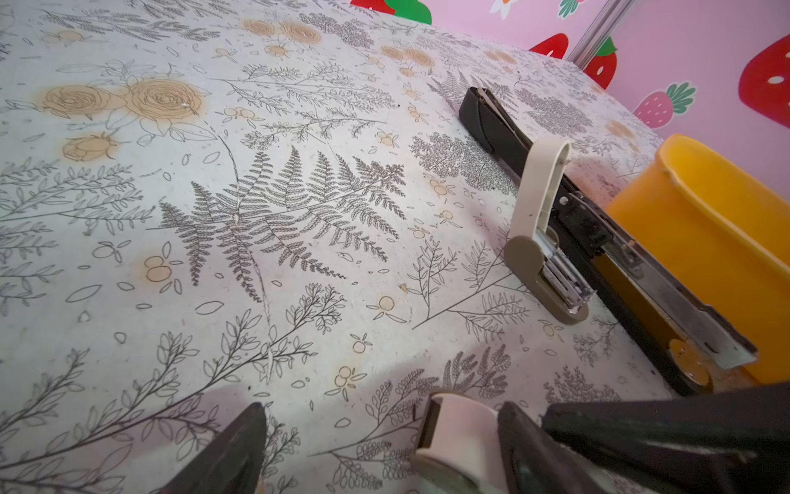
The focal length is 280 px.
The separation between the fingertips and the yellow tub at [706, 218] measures 250 mm.
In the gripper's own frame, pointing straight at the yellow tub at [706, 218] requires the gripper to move up.
